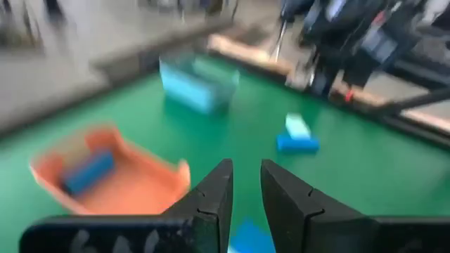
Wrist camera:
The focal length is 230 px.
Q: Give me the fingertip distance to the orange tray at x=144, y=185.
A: Roughly 0.232m
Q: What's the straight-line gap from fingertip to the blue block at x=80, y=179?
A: Roughly 0.243m
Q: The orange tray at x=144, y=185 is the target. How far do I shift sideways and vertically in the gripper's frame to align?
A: Left by 0.120m, down by 0.118m
